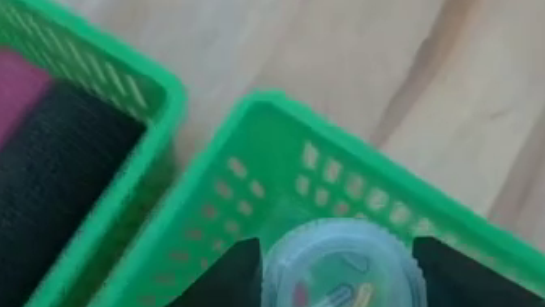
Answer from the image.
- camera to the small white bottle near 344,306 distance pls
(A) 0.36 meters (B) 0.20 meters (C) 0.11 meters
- C
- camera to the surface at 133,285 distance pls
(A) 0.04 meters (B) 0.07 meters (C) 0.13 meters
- C
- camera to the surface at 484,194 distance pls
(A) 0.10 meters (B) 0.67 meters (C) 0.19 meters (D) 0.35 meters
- C
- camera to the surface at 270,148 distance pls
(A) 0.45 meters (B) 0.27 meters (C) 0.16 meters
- C
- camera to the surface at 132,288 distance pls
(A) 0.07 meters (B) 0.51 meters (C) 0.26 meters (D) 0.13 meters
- D
